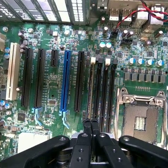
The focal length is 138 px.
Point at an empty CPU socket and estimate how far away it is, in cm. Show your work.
Location: (141, 120)
Endpoints: (121, 115), (162, 117)
Apparent span = √((162 - 121)² + (117 - 115)²) = 41 px
Real span ≈ 6.1 cm
Distance from the camera = focal length × real span / apparent span = 138 × 6.1 / 41 = 20.5 cm
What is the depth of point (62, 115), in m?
0.206
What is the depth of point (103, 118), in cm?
20.5
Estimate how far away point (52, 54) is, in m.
0.206
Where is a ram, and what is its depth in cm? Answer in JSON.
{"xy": [90, 91], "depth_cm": 20.7}
